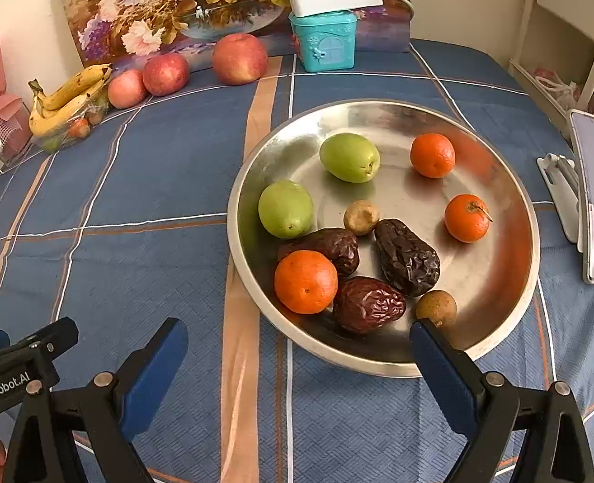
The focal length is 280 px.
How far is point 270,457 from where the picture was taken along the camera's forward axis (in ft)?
0.437

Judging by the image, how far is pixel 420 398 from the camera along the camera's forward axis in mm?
140

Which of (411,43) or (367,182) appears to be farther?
(411,43)

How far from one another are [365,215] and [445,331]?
0.314ft

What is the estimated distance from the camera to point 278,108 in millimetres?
278

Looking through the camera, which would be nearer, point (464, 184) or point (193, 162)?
point (464, 184)

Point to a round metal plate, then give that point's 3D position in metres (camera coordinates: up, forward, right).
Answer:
(388, 111), at (0.123, 0.233, 0.087)

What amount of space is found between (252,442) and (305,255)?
12.3 centimetres

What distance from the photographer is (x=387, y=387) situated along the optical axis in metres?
0.147

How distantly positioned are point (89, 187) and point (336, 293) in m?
0.329

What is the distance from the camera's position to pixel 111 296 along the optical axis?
0.201 meters

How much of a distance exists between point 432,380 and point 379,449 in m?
0.088

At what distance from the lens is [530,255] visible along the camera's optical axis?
5.65 inches

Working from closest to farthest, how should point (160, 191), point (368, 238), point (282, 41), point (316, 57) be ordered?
1. point (368, 238)
2. point (160, 191)
3. point (316, 57)
4. point (282, 41)

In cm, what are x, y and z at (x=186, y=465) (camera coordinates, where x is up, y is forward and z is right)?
(-15.1, 13.0, -7.4)

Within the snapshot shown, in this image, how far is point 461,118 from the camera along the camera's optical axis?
25.9cm

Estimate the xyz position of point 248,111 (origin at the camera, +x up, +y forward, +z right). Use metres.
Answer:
(0.145, 0.283, -0.054)

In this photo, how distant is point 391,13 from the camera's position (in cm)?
30.0
